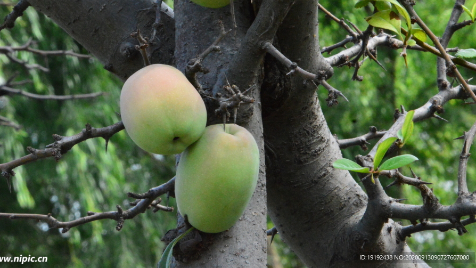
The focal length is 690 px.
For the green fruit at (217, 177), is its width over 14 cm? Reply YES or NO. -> NO.
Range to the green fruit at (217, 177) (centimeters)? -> It's 56.7 cm away.
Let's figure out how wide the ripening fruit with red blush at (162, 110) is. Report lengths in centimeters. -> My estimate is 7.4 cm.
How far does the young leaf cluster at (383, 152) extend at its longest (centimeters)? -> close to 7.0 cm
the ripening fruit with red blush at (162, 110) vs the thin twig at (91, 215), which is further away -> the thin twig
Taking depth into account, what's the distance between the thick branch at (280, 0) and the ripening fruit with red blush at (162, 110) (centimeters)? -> Around 13.4 cm.
